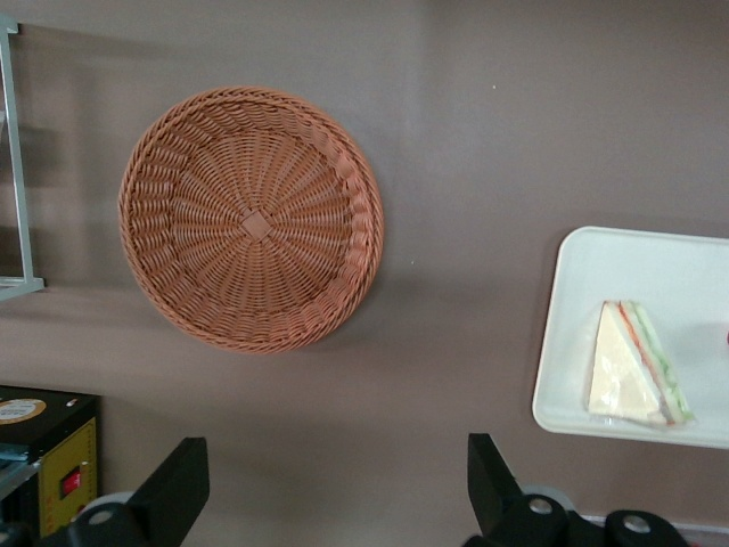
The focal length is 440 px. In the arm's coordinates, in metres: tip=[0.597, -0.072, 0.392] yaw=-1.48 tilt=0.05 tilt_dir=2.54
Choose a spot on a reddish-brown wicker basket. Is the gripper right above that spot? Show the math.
Reddish-brown wicker basket: at (252, 205)
Going straight down, the gripper lands at: (364, 267)
Error right in the picture ~ -0.135 m
Error up in the picture ~ 0.066 m
Picture right, in the arm's axes = (cos(yaw), sin(yaw)) = (cos(-1.48), sin(-1.48)) = (0.091, -0.996)
Picture up, in the arm's axes = (-sin(yaw), cos(yaw)) = (0.996, 0.091)
Move = error right * picture right + error up * picture up = -0.135 * (0.091, -0.996) + 0.066 * (0.996, 0.091) = (0.053, 0.140) m
Target = tip + move = (0.597, -0.072) + (0.053, 0.140) = (0.650, 0.068) m
Length of the move = sqrt(0.053**2 + 0.140**2) = 0.150 m
Lined up (within 0.02 m)? 0.150 >= 0.02, so no
